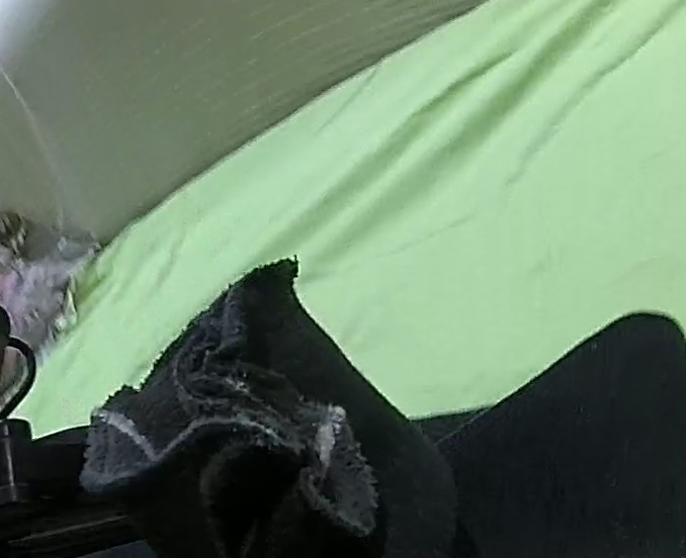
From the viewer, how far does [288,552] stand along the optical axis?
9.6cm

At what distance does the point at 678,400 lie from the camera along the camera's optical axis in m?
0.14

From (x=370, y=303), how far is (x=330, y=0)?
1.023 ft

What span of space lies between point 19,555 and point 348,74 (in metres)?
0.48

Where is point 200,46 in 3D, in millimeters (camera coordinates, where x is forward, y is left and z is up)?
(528, 121, 221)

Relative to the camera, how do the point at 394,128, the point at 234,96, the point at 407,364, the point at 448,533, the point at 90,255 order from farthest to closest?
the point at 90,255 > the point at 234,96 > the point at 394,128 > the point at 407,364 > the point at 448,533

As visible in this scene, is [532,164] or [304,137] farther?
[304,137]

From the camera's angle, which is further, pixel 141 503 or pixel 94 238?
pixel 94 238

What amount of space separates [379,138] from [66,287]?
17.59 inches

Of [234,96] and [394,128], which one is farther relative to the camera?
[234,96]

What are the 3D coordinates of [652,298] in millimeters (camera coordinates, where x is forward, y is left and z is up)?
(182, -102, 0)

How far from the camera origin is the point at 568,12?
14.85 inches

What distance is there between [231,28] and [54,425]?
1.261ft

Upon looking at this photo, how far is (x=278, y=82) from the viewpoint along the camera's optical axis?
0.54 metres

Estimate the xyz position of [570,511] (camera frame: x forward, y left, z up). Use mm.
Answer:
(138, -60, -54)

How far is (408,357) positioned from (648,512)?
141mm

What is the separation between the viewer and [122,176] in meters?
0.64

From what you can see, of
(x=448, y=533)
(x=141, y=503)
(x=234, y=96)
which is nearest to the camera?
(x=141, y=503)

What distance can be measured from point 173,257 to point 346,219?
0.22 meters

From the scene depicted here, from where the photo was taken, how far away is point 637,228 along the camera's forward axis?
21.5cm

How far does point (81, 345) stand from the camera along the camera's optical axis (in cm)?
55.5

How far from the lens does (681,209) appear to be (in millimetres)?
204

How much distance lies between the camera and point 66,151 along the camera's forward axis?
2.051 feet
